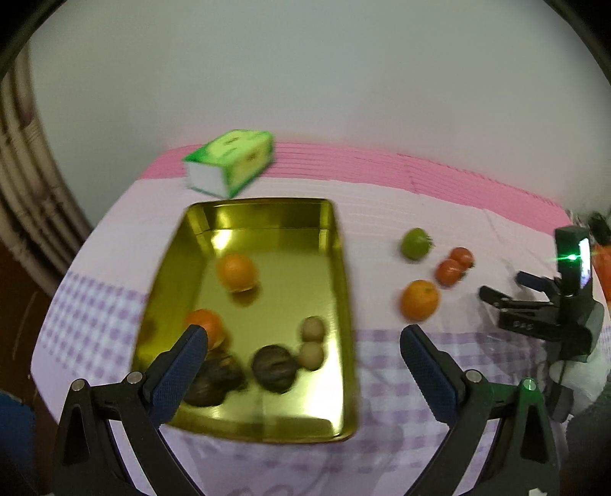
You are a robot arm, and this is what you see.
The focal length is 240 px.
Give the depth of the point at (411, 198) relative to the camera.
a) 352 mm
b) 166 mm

a

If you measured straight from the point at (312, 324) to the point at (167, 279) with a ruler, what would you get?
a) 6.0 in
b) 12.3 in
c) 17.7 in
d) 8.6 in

a

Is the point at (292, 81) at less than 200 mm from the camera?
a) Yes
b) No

b

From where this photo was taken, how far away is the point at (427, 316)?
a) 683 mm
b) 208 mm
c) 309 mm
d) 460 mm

b

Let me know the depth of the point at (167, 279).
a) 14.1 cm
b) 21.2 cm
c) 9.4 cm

b

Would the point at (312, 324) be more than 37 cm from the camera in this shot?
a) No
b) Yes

a

